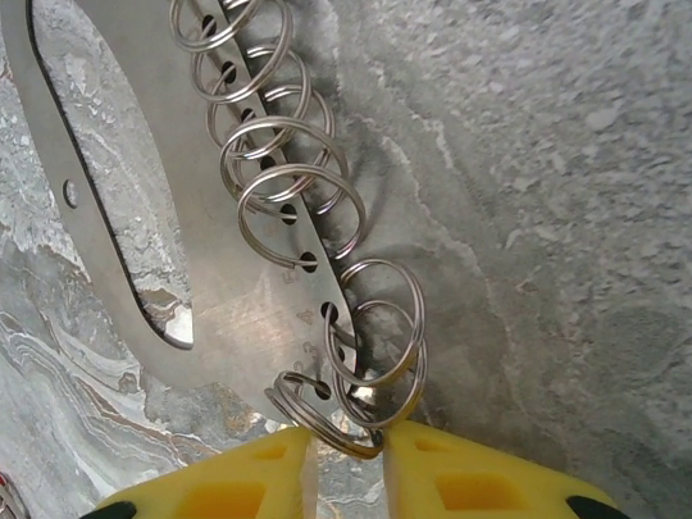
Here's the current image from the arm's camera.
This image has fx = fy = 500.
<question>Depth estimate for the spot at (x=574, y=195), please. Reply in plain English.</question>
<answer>Approximately 0.072 m.</answer>
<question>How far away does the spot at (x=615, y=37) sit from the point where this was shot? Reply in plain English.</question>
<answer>I'd say 0.066 m.</answer>
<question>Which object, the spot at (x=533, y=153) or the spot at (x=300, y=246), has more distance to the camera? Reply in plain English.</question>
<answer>The spot at (x=300, y=246) sits farther back.</answer>
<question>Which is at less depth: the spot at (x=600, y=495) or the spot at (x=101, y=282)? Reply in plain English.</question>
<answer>The spot at (x=600, y=495), I think.</answer>
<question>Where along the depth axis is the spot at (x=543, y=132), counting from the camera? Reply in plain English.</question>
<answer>About 0.073 m from the camera.</answer>
